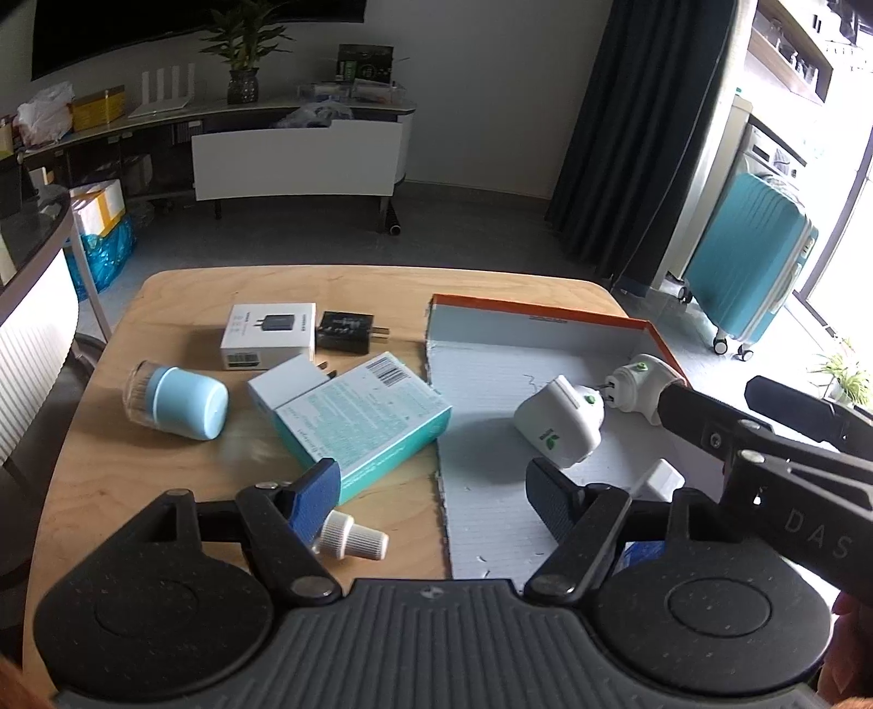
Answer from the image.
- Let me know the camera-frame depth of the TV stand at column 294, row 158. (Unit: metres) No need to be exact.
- 0.91 m.
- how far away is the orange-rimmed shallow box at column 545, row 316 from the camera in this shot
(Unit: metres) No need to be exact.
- 0.34 m.
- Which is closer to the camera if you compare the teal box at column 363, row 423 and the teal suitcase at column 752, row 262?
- The teal box.
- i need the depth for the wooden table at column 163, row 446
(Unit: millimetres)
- 227 mm.
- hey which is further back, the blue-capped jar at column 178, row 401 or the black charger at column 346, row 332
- The black charger.
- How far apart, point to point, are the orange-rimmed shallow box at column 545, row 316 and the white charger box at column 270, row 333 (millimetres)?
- 223 mm.
